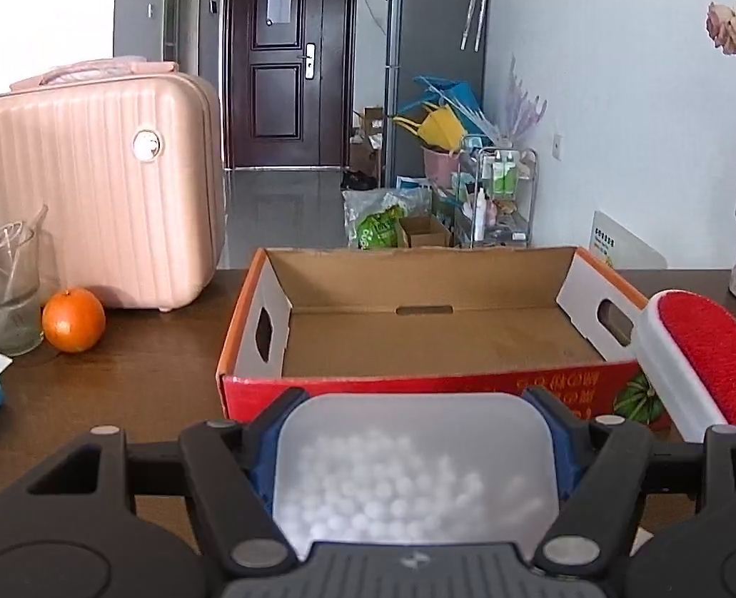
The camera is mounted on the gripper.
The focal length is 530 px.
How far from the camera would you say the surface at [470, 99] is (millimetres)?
2459mm.
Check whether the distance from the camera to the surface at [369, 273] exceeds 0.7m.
No.
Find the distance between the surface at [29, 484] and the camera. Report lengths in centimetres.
7.3cm.
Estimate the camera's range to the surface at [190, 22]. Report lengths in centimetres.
347.0cm.
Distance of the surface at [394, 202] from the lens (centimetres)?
276.8cm.
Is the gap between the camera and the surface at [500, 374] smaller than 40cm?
Yes.
